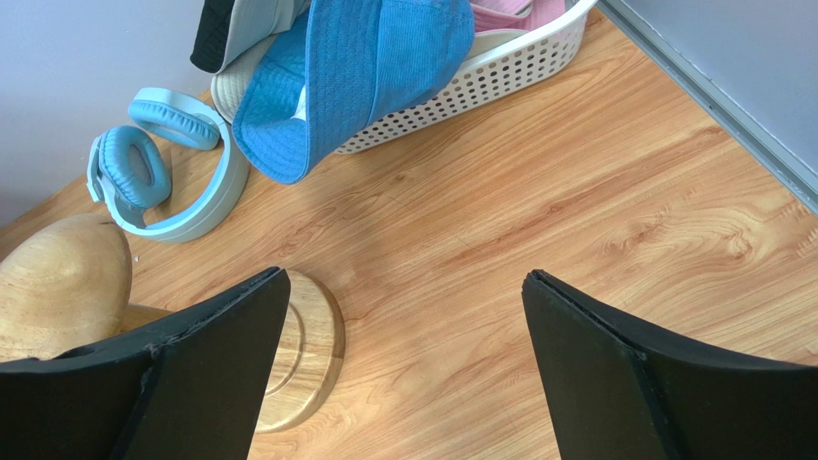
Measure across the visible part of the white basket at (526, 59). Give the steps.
Physical size: about 25.8 cm
Edges: (350, 153), (584, 27)
Size in the image = sqrt((584 - 350)^2 + (153 - 27)^2) = 266 px
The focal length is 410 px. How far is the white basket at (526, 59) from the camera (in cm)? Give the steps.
Depth = focal length * physical size / size in the image = 410 * 25.8 / 266 = 39.8 cm
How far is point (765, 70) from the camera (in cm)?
30.7
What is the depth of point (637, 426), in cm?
7.5
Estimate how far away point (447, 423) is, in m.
0.333
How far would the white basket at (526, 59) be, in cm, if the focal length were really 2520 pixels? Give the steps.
Depth = focal length * physical size / size in the image = 2520 * 25.8 / 266 = 244.4 cm
